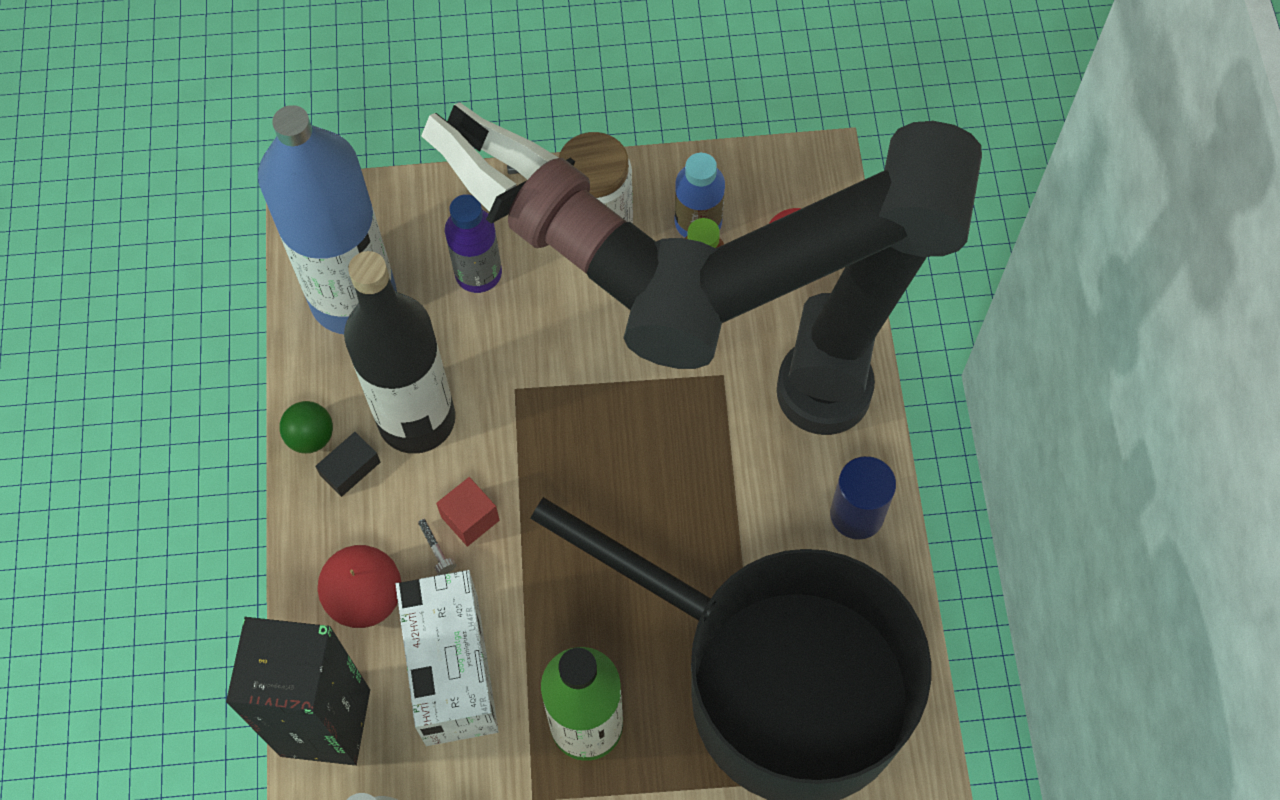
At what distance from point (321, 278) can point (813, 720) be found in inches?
23.68

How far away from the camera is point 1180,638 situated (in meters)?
1.557

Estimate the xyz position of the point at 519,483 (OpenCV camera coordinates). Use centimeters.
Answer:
(-11.4, 7.9, 156.4)

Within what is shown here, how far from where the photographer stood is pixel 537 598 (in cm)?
151.8

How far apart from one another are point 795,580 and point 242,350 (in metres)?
1.183

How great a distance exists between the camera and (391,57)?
2.598 meters

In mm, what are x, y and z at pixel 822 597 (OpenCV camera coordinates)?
(167, 181, 1511)

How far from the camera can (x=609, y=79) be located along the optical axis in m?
2.579

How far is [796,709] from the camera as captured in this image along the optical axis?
147.0 cm

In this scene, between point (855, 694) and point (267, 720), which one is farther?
point (855, 694)

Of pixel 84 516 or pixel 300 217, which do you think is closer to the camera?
pixel 300 217

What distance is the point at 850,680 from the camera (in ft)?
4.857

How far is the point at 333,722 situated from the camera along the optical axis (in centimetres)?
134.5

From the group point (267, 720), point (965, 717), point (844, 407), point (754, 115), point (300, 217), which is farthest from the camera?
point (754, 115)

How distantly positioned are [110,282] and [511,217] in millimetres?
1357

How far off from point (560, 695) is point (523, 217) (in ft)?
1.246

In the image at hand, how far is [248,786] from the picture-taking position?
213.6cm
